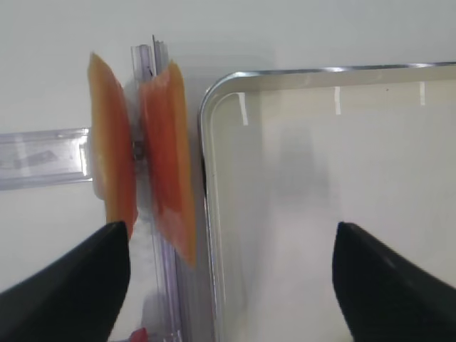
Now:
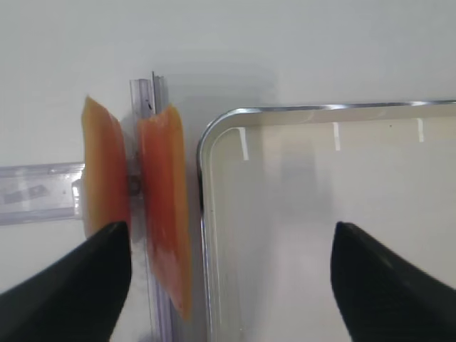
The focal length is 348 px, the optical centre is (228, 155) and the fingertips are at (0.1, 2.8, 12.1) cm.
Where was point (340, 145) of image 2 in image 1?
[340, 109]
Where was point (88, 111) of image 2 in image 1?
[94, 68]
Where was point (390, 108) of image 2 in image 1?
[386, 71]
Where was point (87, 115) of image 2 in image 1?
[93, 72]
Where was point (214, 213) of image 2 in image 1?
[216, 177]
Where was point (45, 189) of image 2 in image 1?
[53, 155]
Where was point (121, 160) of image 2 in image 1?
[125, 125]
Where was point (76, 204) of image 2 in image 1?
[85, 168]
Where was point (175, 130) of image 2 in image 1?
[177, 86]
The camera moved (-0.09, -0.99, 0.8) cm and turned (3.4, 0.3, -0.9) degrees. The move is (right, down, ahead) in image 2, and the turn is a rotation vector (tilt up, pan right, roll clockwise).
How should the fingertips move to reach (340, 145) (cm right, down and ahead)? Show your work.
Same point in image 1: (340, 109)
Lens distortion: small
With the camera's turn undone = (340, 109) rotated by (-3.4, -0.3, 0.9) degrees = (338, 132)
Parallax in y = 132 - 145 = -13 px
Pixels from centre = 132 - 155 = -23 px
Depth = (focal length · move down - pixels from centre · move ahead) / parallax = (348 · (-0.99) - (-23) · 0.8) / (-13) = (-344.52 - (-18.4)) / (-13) = -326.12 / (-13) = 25.1 cm
Right of the camera = (x - centre x) · depth / focal length = (340 - 228) · 25.1 / 348 = 8.1 cm
Down from the camera = (y - centre y) · depth / focal length = (145 - 155) · 25.1 / 348 = -0.7 cm
Offset = (right, down, depth) - fingertips = (8.1, -0.7, 25.1) - (0.1, 2.8, 12.1) = (8.0, -3.5, 13.0) cm
Between the fingers? no
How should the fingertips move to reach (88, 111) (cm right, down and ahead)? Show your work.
Same point in image 1: (94, 68)
Lens distortion: small
With the camera's turn undone = (94, 68) rotated by (-3.4, -0.3, 0.9) degrees = (95, 87)
Parallax in y = 87 - 111 = -24 px
Pixels from centre = 87 - 155 = -68 px
Depth = (focal length · move down - pixels from centre · move ahead) / parallax = (348 · (-0.99) - (-68) · 0.8) / (-24) = (-344.52 - (-54.4)) / (-24) = -290.12 / (-24) = 12.1 cm
Right of the camera = (x - centre x) · depth / focal length = (88 - 228) · 12.1 / 348 = -4.9 cm
Down from the camera = (y - centre y) · depth / focal length = (111 - 155) · 12.1 / 348 = -1.5 cm
Offset = (right, down, depth) - fingertips = (-4.9, -1.5, 12.1) - (0.1, 2.8, 12.1) = (-5.0, -4.3, 0.0) cm
Between the fingers? no
